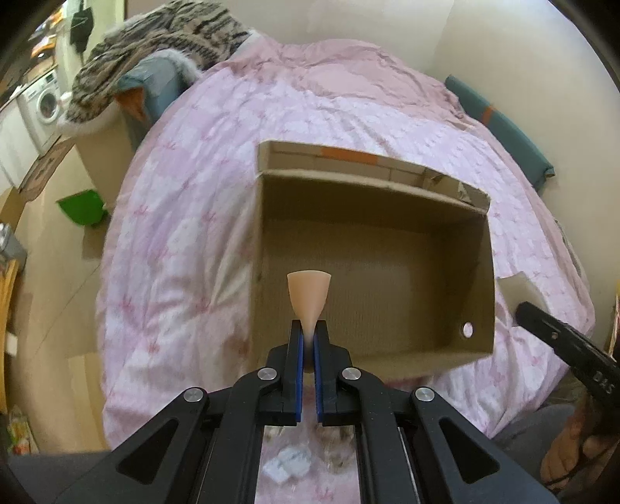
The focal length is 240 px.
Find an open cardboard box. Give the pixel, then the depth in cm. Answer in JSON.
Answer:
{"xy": [489, 279], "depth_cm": 23.5}

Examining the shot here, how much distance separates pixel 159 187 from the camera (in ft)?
0.968

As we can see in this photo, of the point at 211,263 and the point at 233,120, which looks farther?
the point at 233,120

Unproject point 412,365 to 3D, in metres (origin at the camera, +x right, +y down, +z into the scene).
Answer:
(0.115, 0.111, 0.226)

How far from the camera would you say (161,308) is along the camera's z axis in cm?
26.2

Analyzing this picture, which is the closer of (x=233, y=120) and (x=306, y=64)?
(x=233, y=120)

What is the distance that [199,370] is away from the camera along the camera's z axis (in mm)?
231

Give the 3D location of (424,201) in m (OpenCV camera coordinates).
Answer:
(0.128, -0.068, 0.233)

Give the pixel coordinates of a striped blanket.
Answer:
(163,47)

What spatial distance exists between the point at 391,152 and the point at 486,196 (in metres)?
0.322

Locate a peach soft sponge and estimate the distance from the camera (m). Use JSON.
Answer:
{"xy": [309, 295], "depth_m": 0.114}

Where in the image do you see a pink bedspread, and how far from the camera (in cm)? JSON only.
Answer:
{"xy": [186, 217], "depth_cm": 31.3}

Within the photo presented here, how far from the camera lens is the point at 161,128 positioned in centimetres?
32.4

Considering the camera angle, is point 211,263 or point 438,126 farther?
point 438,126

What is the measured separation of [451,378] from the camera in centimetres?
26.7

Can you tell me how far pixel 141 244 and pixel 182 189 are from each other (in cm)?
11.2

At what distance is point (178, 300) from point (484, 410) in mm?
483

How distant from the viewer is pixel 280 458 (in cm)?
19.4

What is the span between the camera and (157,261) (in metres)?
0.280

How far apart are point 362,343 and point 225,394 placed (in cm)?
24.1

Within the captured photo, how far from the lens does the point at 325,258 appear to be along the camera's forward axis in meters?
0.303
